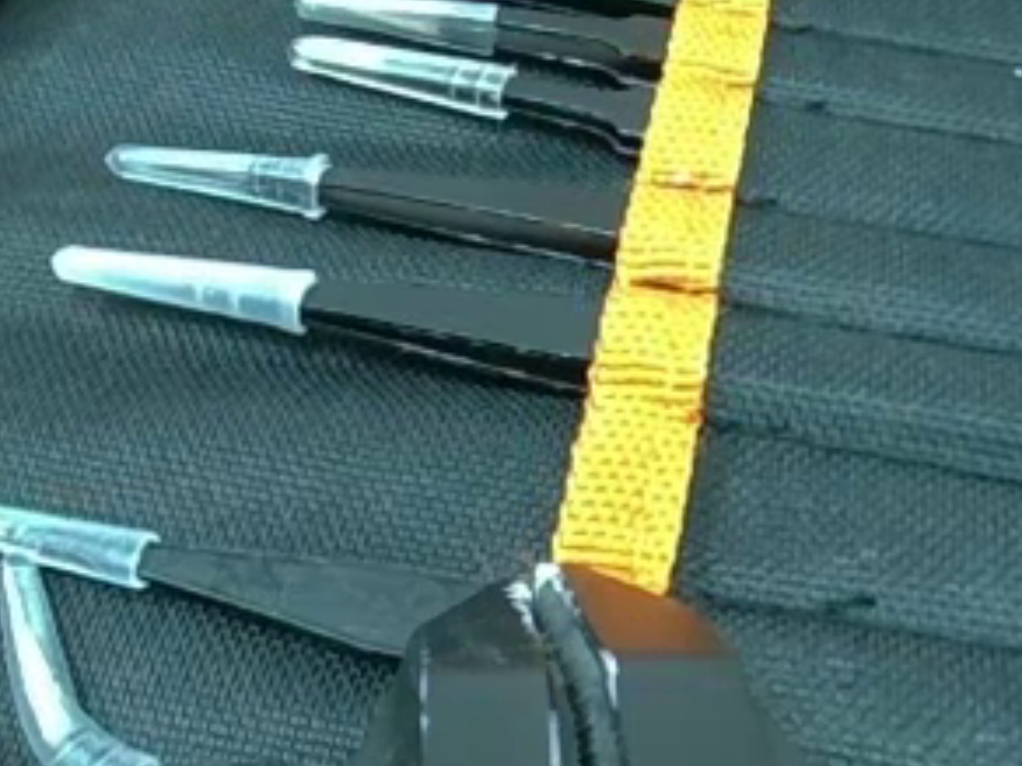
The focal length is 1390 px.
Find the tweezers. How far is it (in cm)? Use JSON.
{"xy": [533, 341], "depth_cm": 12.0}
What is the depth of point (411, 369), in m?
0.123
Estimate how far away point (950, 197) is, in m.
0.132
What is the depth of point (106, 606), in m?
0.113
